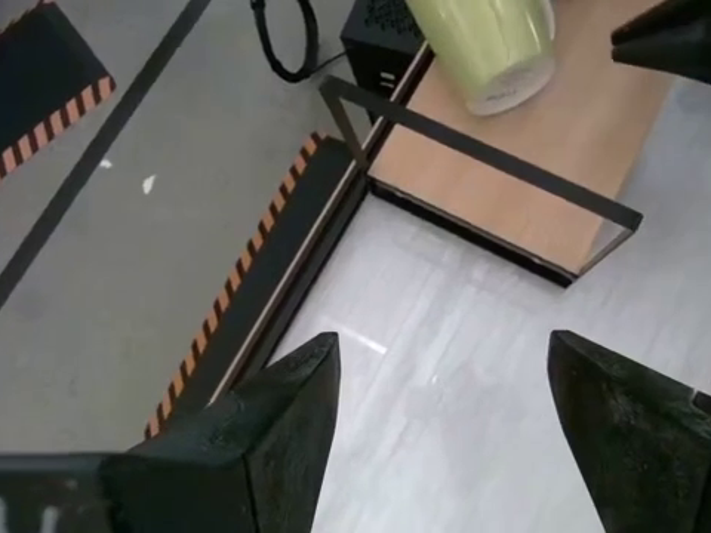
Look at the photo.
The estimated depth of the surface at (554,456) from the camera is 0.38m.
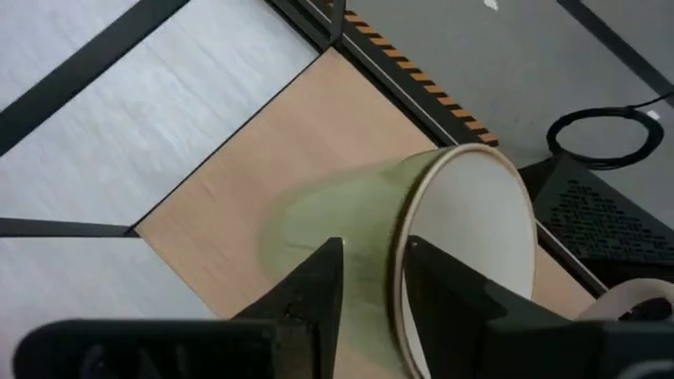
The estimated depth of the surface at (398,61) from the camera is 1.21m.
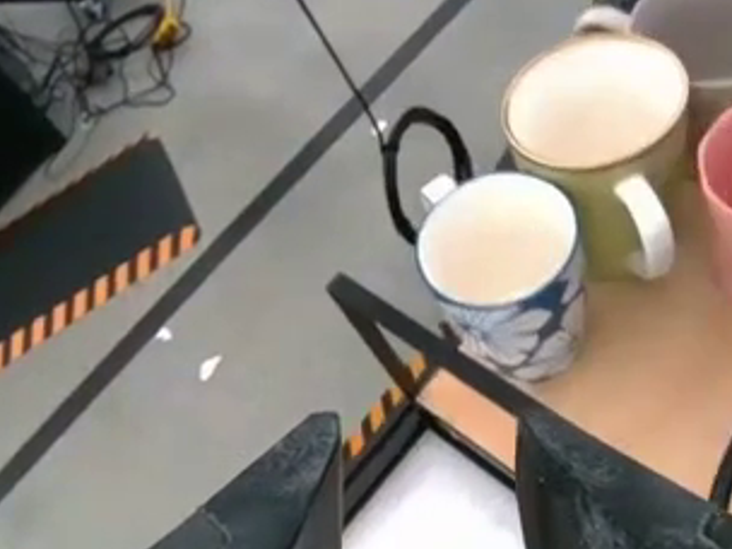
The estimated depth of the surface at (372,381) from the camera is 1.55m.
